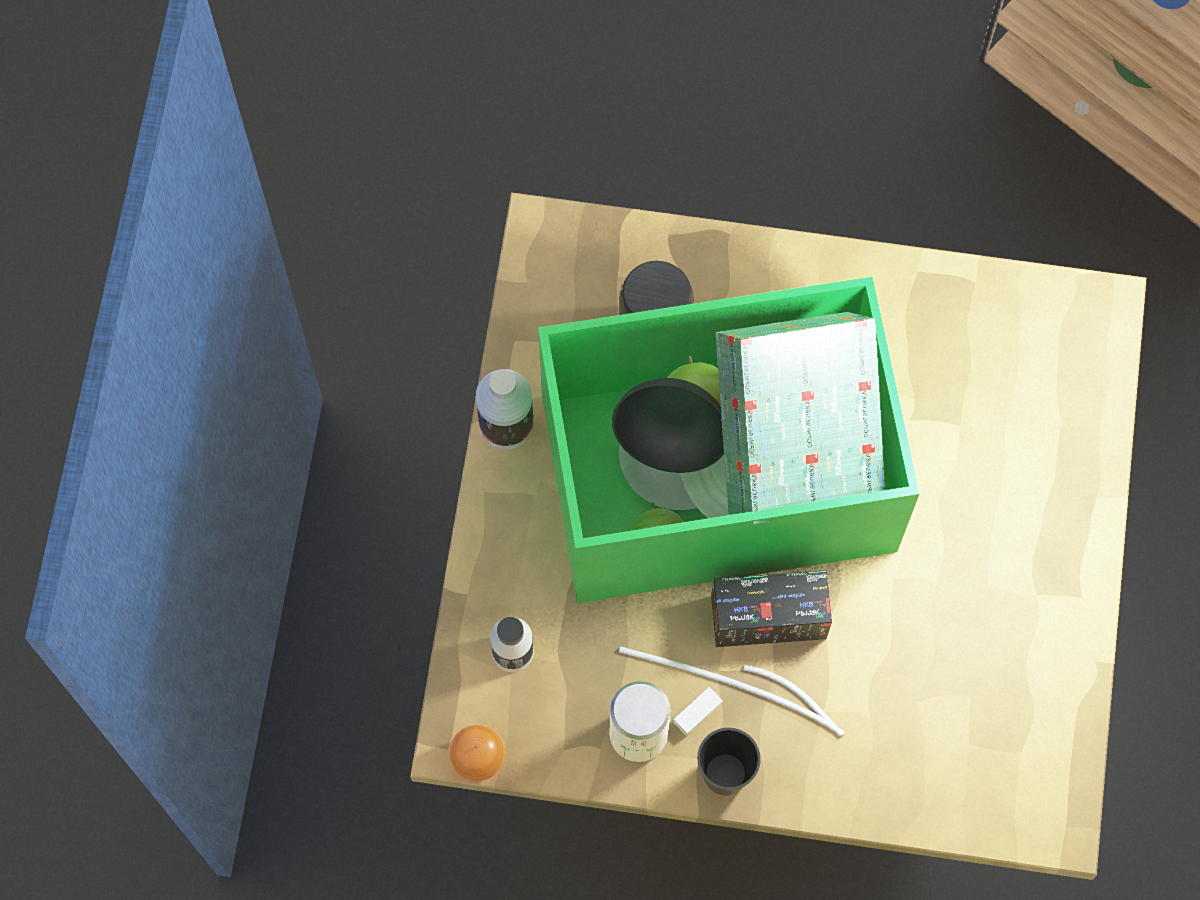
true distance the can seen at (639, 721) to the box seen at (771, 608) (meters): 0.21
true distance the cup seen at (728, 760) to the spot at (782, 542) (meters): 0.26
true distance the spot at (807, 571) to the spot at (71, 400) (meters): 1.49
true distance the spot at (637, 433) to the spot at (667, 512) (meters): 0.11
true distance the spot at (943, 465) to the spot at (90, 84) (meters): 1.80
